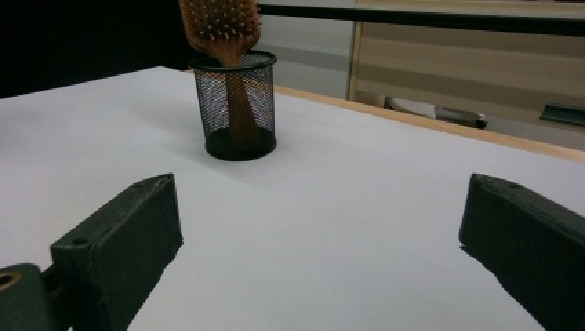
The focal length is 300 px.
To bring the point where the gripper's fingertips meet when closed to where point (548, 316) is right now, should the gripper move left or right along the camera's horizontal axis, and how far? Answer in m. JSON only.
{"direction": "right", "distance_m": 0.048}

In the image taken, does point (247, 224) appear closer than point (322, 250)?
No

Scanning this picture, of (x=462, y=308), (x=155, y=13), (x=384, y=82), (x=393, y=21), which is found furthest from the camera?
(x=384, y=82)

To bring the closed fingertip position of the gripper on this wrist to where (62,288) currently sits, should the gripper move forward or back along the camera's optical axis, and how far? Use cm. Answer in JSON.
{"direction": "back", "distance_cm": 5.5}

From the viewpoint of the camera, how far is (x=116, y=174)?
0.299m

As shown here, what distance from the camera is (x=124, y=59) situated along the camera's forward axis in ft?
3.425

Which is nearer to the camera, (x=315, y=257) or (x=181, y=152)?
(x=315, y=257)

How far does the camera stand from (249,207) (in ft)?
0.845

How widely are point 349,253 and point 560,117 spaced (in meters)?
1.366

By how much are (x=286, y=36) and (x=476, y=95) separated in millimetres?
969

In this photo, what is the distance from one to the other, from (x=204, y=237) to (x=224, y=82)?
0.477 feet

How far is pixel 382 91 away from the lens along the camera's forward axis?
1.491 meters

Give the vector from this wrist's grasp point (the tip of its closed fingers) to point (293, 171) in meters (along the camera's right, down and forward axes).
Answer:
(-0.007, -0.003, 0.196)

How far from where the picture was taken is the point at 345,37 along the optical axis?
1434 mm

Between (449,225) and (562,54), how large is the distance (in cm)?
122.8

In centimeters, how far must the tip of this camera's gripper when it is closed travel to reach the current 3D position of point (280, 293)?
10.4

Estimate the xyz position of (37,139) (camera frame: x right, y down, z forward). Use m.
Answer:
(-0.307, -0.032, 0.360)

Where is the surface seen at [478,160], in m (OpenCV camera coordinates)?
(0.210, -0.006, 0.335)

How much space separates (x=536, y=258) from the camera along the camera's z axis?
68mm

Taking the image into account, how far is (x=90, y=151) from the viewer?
0.338m

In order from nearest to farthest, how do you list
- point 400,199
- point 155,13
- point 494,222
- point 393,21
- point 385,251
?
point 494,222 → point 385,251 → point 400,199 → point 393,21 → point 155,13

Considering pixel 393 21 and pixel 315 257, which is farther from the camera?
pixel 393 21

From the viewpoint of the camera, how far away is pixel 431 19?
961 millimetres

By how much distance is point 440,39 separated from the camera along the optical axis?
1.236m

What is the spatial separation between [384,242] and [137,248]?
0.191m

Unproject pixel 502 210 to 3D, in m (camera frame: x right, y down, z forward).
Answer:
(0.054, 0.011, 0.076)

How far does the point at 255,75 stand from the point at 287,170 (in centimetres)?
10.0
